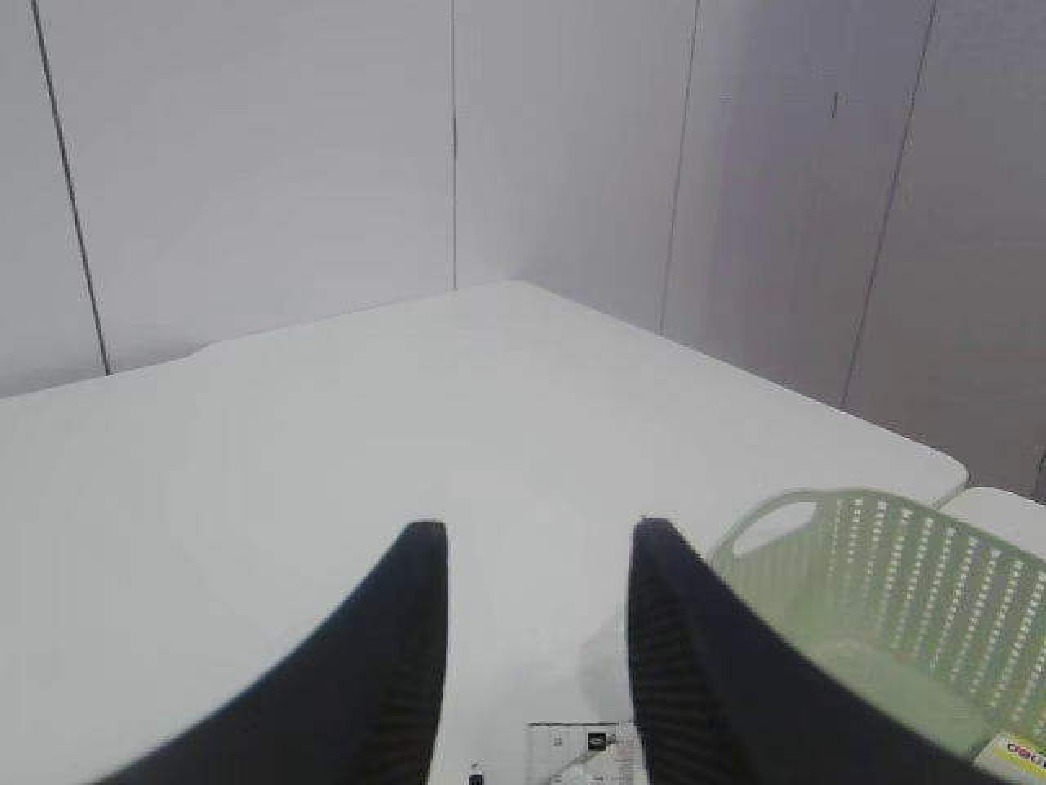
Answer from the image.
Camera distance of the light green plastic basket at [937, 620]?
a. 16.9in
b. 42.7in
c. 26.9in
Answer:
a
